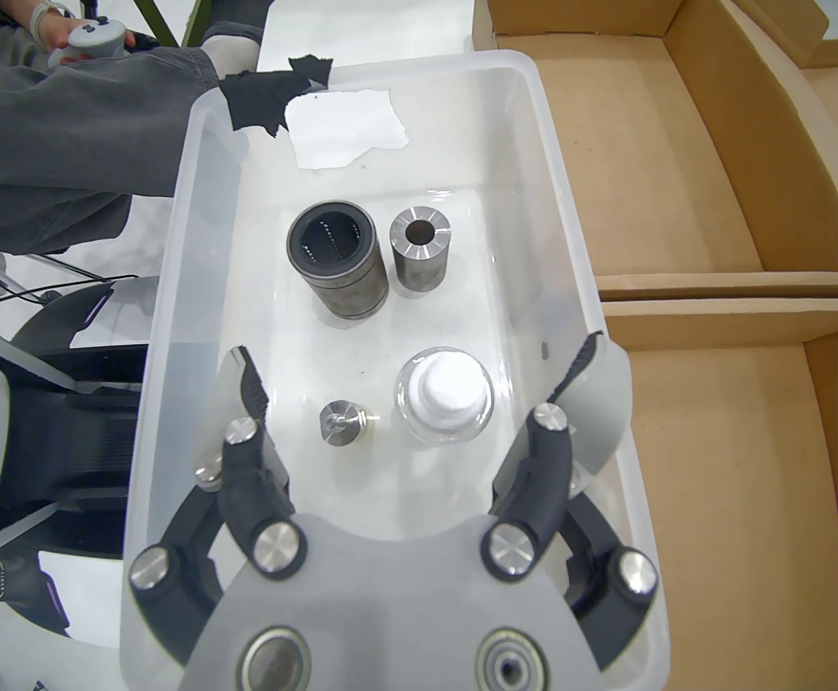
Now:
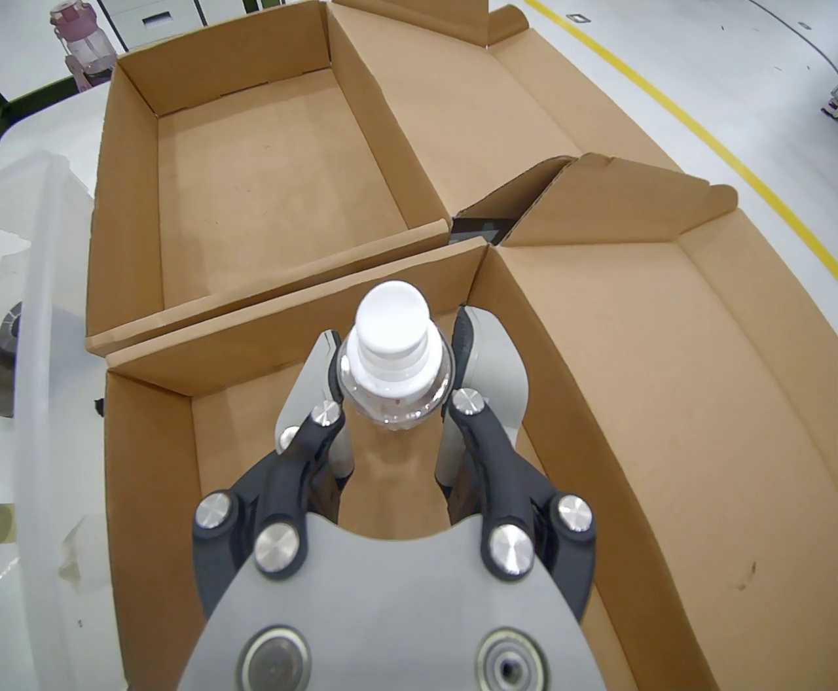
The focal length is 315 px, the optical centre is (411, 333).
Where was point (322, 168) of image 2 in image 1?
[666, 149]
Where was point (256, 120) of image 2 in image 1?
[588, 72]
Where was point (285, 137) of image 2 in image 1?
[623, 101]
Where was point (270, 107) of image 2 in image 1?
[602, 62]
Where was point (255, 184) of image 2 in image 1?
[596, 145]
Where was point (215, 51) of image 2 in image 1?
out of view
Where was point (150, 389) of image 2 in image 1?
hidden
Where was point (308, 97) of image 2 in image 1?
[642, 64]
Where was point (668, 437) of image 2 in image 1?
out of view
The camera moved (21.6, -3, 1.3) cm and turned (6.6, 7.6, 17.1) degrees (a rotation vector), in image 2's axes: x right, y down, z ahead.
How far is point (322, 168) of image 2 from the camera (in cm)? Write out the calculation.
Match in image 1: (666, 149)
Lens distortion: too large to triangulate
Estimated depth ≈ 28.5 cm
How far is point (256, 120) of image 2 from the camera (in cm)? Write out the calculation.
Match in image 1: (588, 72)
Lens distortion: too large to triangulate
Estimated depth ≈ 31.4 cm
